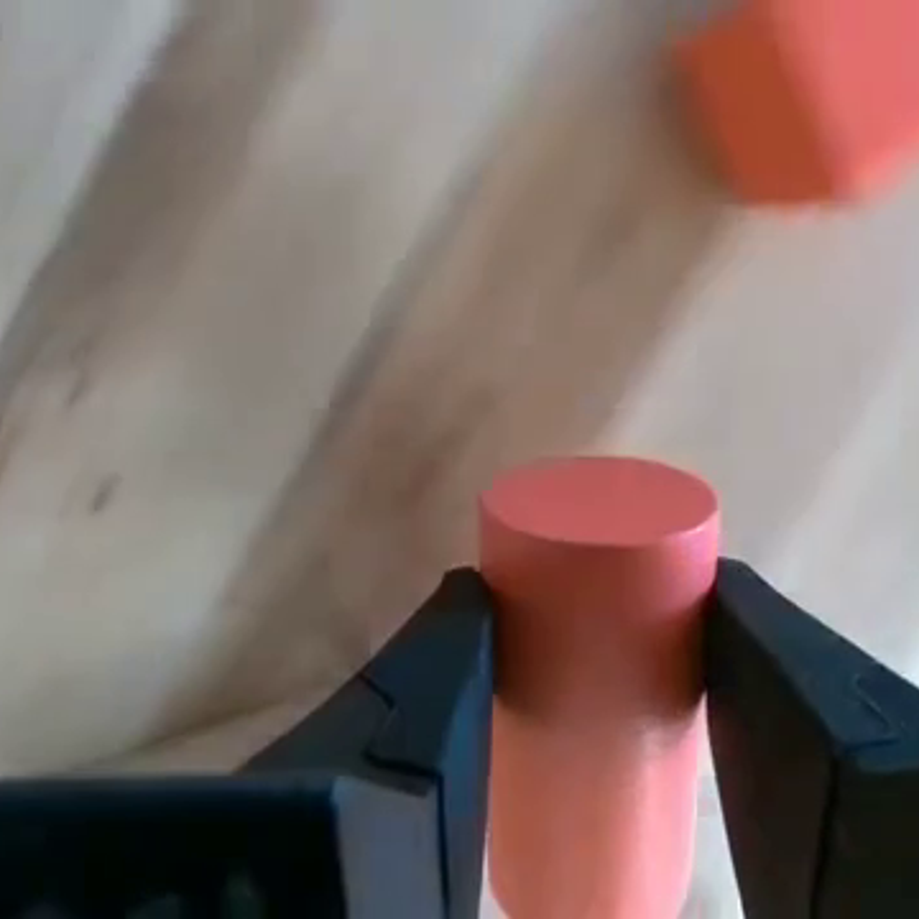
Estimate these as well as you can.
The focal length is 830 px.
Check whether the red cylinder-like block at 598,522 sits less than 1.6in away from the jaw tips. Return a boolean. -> True
